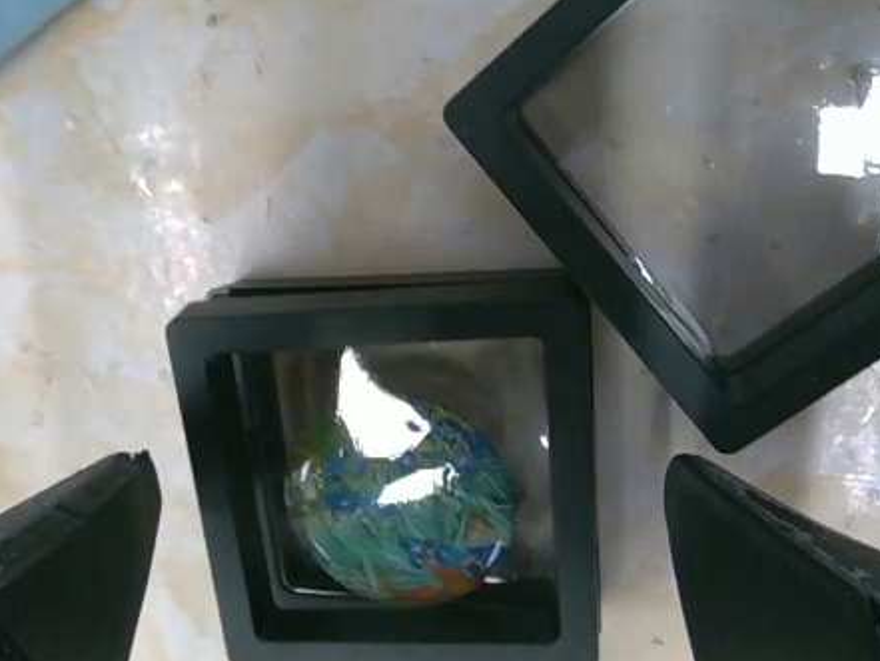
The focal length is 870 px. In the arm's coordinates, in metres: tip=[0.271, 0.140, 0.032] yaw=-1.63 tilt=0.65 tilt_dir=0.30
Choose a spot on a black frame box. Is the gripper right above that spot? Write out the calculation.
Black frame box: at (224, 466)
Spot straight below the gripper: (410, 462)
Error right in the picture ≈ -0.034 m
Error up in the picture ≈ -0.004 m
Picture right, in the arm's axes = (cos(yaw), sin(yaw)) = (cos(-1.63), sin(-1.63)) = (-0.059, -0.998)
Picture up, in the arm's axes = (-sin(yaw), cos(yaw)) = (0.998, -0.059)
Move = error right × picture right + error up × picture up = -0.034 × (-0.059, -0.998) + (-0.004) × (0.998, -0.059) = (-0.002, 0.034) m
Target = tip + move = (0.271, 0.140) + (-0.002, 0.034) = (0.269, 0.174) m
Length of the move = √((-0.002)² + 0.034²) = 0.034 m
Lined up (within 0.02 m)? 0.034 ≥ 0.02, so no
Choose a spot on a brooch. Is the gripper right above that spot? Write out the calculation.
Brooch: at (406, 506)
Spot straight below the gripper: (410, 462)
Error right in the picture ≈ 0.000 m
Error up in the picture ≈ -0.008 m
Picture right, in the arm's axes = (cos(yaw), sin(yaw)) = (cos(-1.63), sin(-1.63)) = (-0.059, -0.998)
Picture up, in the arm's axes = (-sin(yaw), cos(yaw)) = (0.998, -0.059)
Move = error right × picture right + error up × picture up = 0.000 × (-0.059, -0.998) + (-0.008) × (0.998, -0.059) = (-0.008, 0.000) m
Target = tip + move = (0.271, 0.140) + (-0.008, 0.000) = (0.263, 0.140) m
Length of the move = √((-0.008)² + 0.000²) = 0.008 m
Lined up (within 0.02 m)? 0.008 < 0.02, so yes
